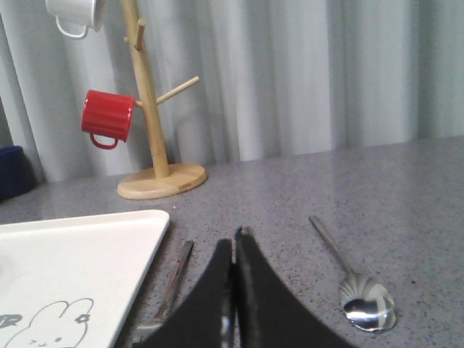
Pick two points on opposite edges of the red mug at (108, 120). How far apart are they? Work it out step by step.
True span ≈ 6.7 cm
Edges: (82, 115), (129, 125)
Span in the image = sqrt((129 - 82)^2 + (125 - 115)^2) = 48 px
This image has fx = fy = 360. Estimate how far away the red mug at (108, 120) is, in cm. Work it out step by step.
Depth = focal length * true span / span in the image = 360 * 6.7 / 48 = 50.2 cm
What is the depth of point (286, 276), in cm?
31.1
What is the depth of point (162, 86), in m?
0.66
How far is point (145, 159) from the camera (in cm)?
69.6
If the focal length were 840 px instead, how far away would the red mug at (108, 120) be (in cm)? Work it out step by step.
Depth = focal length * true span / span in the image = 840 * 6.7 / 48 = 117.2 cm
